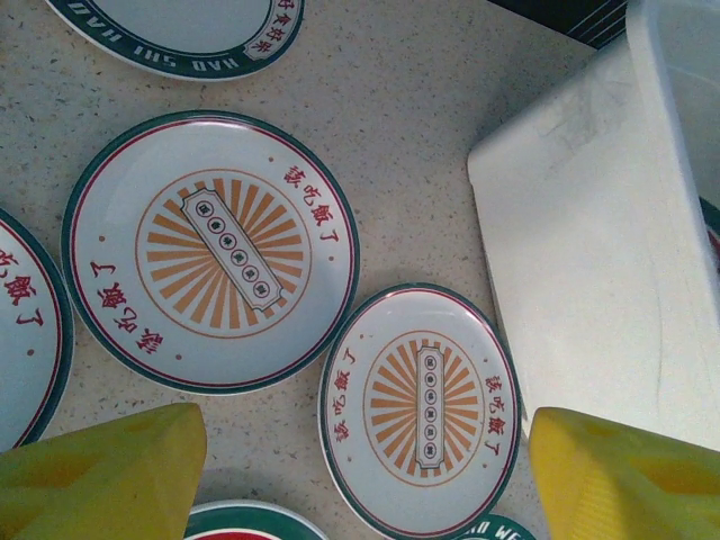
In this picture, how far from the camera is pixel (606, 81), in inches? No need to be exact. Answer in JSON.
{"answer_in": 11}
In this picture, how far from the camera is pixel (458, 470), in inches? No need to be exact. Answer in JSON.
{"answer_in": 13}
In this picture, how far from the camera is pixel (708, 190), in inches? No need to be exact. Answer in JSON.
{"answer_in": 16}
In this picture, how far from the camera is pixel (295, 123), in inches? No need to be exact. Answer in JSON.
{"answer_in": 13}
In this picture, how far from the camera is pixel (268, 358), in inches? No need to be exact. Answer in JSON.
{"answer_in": 11}
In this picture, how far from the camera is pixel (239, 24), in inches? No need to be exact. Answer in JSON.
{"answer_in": 12}
